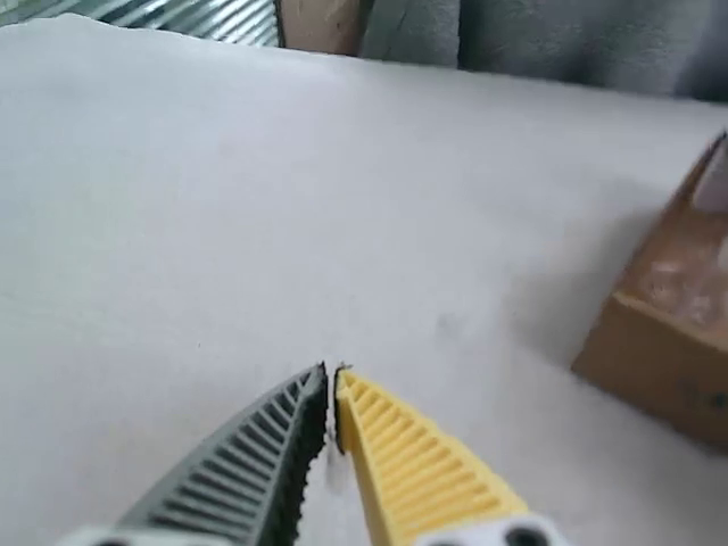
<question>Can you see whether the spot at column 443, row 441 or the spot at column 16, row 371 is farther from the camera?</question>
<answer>the spot at column 16, row 371</answer>
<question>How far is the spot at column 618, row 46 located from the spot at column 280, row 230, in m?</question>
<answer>0.303 m</answer>
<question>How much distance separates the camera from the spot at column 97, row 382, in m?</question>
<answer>0.200 m</answer>
